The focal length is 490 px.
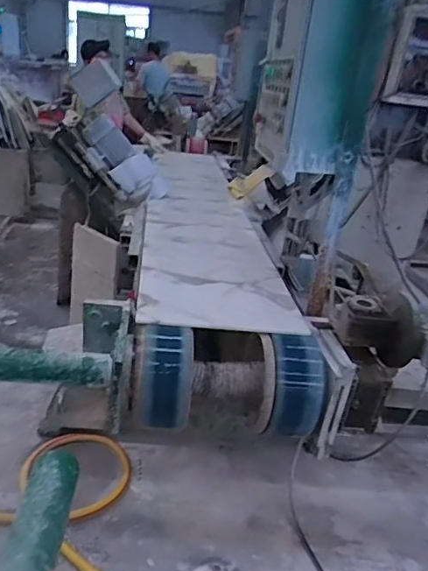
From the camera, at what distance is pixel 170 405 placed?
116.2cm

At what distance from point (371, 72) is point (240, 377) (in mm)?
812

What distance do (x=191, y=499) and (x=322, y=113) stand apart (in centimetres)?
125.5

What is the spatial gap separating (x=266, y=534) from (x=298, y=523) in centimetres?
12.3

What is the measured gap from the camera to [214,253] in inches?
71.63

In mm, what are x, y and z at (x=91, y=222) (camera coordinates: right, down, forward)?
(-603, -310, 2387)

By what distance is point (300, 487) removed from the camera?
5.696 ft

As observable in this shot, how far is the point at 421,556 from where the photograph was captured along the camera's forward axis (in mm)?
1613

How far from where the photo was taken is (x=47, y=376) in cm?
118.7

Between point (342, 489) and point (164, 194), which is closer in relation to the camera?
point (342, 489)

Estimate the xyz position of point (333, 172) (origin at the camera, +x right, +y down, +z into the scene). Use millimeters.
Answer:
(314, -294, 1342)

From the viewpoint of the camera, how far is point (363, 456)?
2.026 meters

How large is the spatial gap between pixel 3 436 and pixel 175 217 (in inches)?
44.01

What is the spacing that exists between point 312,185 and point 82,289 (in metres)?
1.028

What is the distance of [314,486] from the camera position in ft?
5.826

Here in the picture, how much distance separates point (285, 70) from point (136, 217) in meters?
1.036

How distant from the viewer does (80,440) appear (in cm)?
180.9

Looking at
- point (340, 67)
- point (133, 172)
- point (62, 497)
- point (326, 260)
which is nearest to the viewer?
point (62, 497)

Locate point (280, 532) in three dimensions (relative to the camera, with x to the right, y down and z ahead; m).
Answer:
(0.218, 0.808, 1.566)

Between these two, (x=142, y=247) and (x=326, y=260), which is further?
(x=142, y=247)

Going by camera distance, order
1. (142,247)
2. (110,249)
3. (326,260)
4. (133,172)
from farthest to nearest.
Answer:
(133,172)
(110,249)
(142,247)
(326,260)

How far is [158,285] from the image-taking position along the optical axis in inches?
54.07

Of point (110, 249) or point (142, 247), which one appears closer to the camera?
point (142, 247)
